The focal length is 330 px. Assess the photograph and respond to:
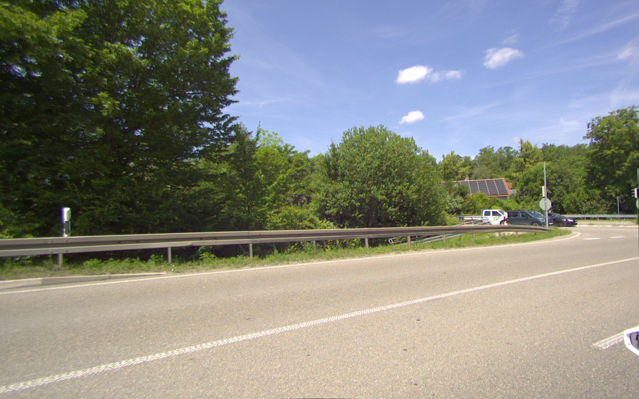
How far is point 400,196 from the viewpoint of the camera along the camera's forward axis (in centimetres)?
2169

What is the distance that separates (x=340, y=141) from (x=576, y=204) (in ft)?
139

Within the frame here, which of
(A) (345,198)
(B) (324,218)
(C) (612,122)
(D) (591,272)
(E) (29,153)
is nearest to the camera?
(D) (591,272)

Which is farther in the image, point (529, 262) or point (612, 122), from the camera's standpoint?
point (612, 122)

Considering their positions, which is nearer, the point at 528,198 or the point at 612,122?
the point at 612,122

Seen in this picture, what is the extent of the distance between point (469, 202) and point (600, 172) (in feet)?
59.4

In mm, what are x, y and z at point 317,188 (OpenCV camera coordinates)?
(-299, -930, 22562)

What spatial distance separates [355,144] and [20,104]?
17976 mm

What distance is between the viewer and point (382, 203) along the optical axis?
2051 cm

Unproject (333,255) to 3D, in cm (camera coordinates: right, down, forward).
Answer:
(32, 144, 924)

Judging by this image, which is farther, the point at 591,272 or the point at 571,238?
the point at 571,238

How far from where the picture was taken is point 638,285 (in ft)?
20.6

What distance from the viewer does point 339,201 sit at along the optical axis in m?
20.3

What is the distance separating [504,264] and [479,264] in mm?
565

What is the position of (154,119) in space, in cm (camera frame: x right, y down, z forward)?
(-480, -227, 939)

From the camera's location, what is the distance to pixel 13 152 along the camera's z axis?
8.46 m

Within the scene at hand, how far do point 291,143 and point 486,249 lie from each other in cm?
2578

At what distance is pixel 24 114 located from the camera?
9497mm

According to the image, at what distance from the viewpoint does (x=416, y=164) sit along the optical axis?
21.9 m

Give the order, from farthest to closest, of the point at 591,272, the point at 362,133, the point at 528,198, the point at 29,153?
the point at 528,198 > the point at 362,133 > the point at 29,153 > the point at 591,272

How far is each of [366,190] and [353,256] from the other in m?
11.1

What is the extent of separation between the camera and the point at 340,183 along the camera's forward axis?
20.2 metres

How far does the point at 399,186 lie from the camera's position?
2074cm
